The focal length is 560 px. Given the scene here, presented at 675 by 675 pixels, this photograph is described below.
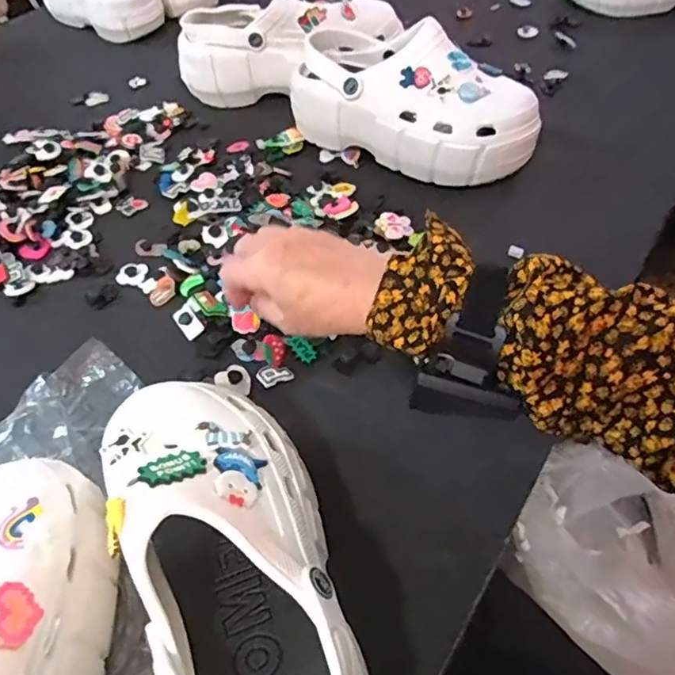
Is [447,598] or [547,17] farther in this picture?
[547,17]

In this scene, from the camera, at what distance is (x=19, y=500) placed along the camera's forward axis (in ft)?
0.942

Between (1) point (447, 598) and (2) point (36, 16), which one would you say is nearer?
(1) point (447, 598)

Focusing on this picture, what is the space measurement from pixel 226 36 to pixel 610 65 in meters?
0.467

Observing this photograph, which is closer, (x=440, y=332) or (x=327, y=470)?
(x=440, y=332)

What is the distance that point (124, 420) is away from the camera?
321mm

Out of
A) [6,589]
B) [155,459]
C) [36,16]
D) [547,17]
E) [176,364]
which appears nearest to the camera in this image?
[6,589]

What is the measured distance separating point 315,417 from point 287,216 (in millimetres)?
220

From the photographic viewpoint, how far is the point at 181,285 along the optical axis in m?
0.495

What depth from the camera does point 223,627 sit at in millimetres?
272

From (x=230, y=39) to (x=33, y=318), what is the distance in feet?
1.256

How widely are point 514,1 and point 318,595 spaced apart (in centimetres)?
93.1

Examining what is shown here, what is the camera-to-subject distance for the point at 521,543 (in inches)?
31.47

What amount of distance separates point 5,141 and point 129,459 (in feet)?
1.843

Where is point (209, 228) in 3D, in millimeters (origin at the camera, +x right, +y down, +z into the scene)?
(-117, -100, 520)

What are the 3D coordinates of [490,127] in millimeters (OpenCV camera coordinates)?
(142, -196, 531)

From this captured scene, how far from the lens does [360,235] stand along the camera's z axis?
0.521 meters

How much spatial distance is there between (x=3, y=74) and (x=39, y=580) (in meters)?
0.774

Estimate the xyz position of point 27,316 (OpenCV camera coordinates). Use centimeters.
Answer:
(-27.1, -1.8, 49.3)

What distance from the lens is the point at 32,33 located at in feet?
2.895

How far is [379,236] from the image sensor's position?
0.517 m

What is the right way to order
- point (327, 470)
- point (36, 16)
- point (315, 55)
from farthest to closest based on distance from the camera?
point (36, 16) → point (315, 55) → point (327, 470)

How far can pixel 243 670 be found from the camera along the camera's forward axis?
257mm
